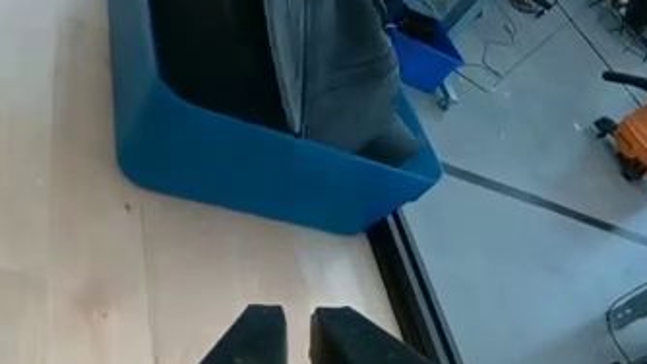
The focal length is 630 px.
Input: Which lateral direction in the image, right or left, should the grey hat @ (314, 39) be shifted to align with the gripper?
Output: left
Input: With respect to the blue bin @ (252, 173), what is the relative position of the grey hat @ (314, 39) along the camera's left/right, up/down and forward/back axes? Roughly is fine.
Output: right 4 cm, up 8 cm and forward 2 cm
